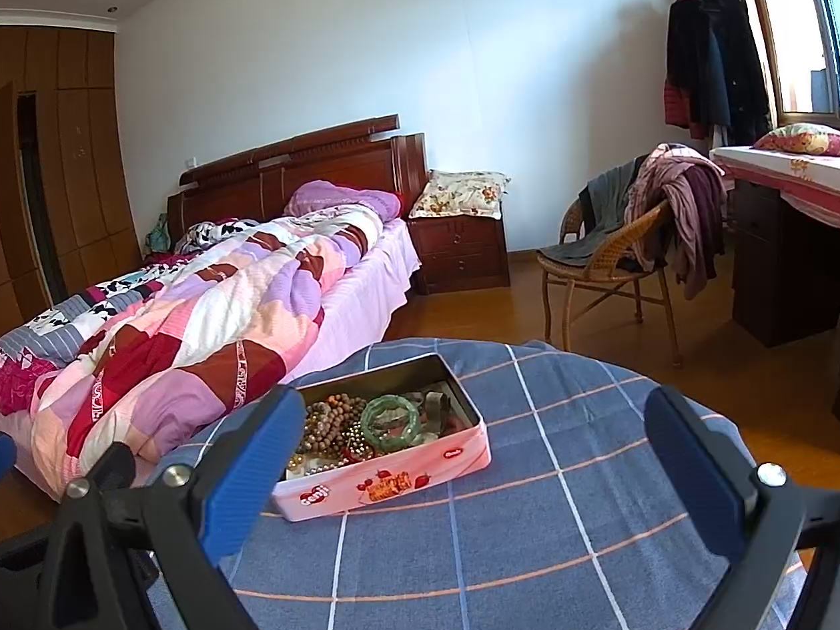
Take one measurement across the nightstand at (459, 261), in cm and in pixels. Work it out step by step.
Real size ≈ 42.1 cm
Edge pixels: (455, 216), (462, 289)
Apparent size = √((462 - 455)² + (289 - 216)²) = 73 px
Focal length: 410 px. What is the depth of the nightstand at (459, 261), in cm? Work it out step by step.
Distance = focal length × real size / apparent size = 410 × 42.1 / 73 = 236.5 cm
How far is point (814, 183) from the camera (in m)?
0.822
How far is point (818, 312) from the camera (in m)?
1.220
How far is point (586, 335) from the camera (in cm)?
166.5
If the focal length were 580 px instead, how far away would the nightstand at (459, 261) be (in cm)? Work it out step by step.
Distance = focal length × real size / apparent size = 580 × 42.1 / 73 = 334.5 cm
